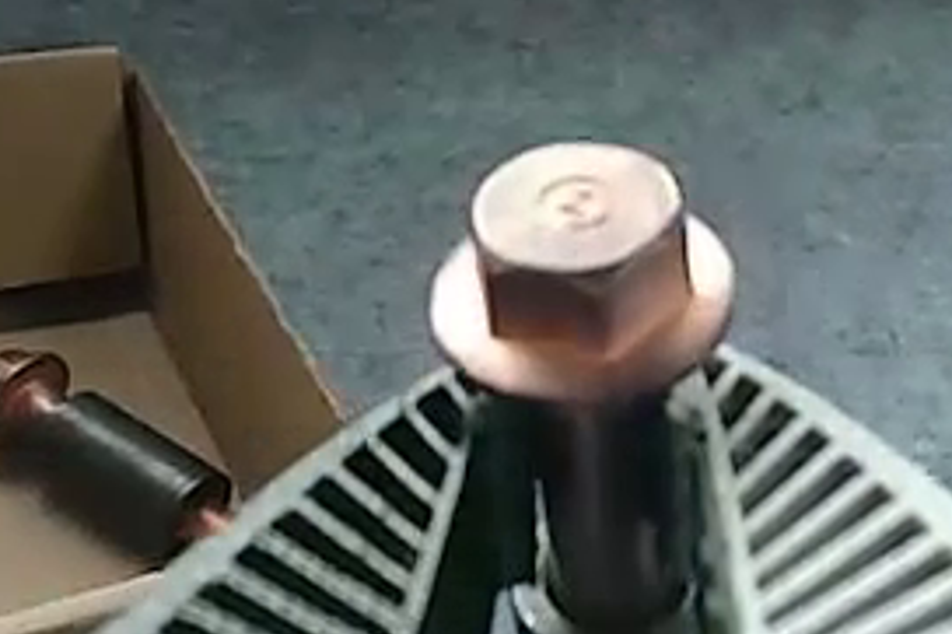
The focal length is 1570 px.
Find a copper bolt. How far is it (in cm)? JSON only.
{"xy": [582, 299], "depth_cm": 11.0}
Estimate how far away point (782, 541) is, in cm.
10.2
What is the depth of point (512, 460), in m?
0.12
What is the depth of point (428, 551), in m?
0.10
